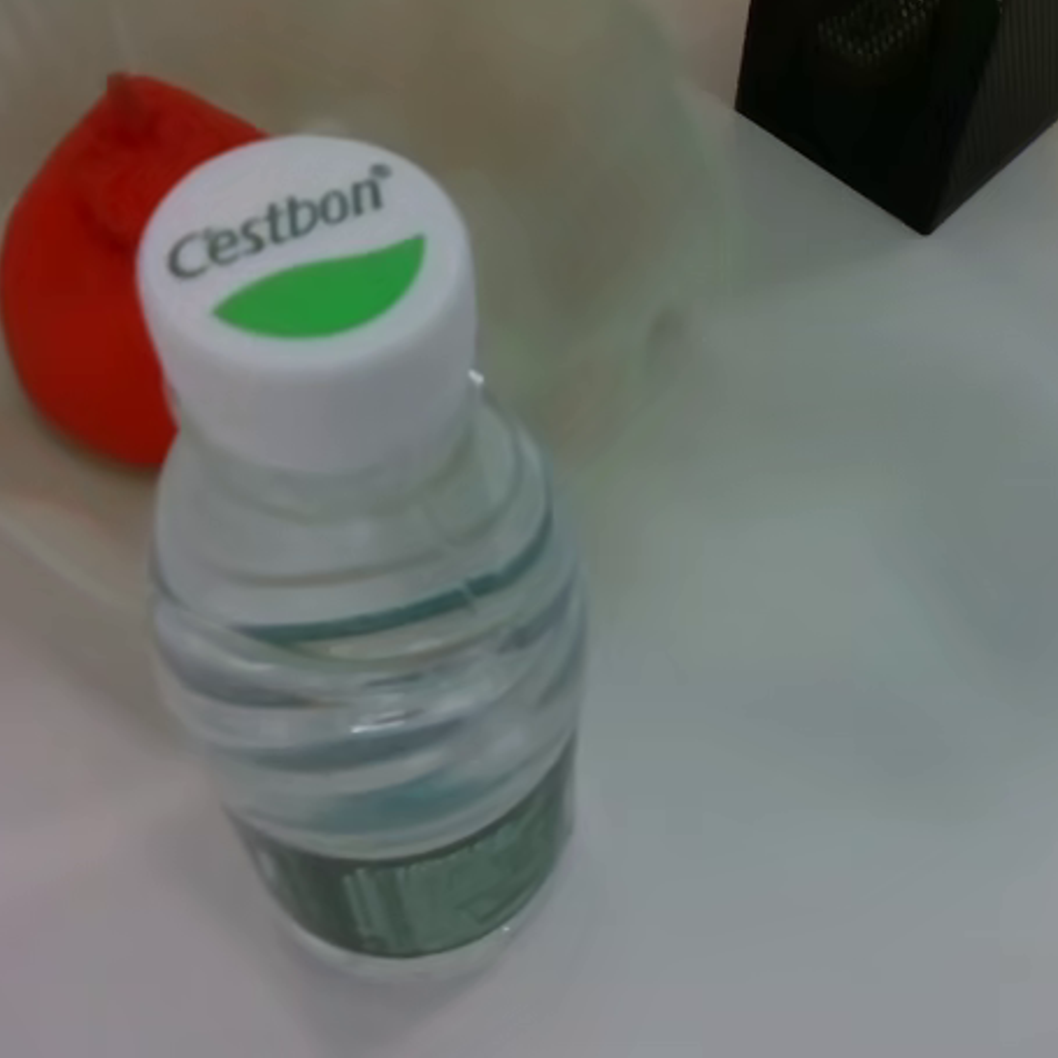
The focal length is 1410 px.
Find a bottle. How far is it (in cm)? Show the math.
Pixel: (366, 640)
Edges: (154, 563), (575, 548)
Apparent size = sqrt((575 - 154)^2 + (563 - 548)^2) = 421 px
Actual size ≈ 5.6 cm
Depth = focal length * actual size / apparent size = 1410 * 5.6 / 421 = 18.8 cm
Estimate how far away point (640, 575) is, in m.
0.327
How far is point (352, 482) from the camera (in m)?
0.157
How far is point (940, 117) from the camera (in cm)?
35.9
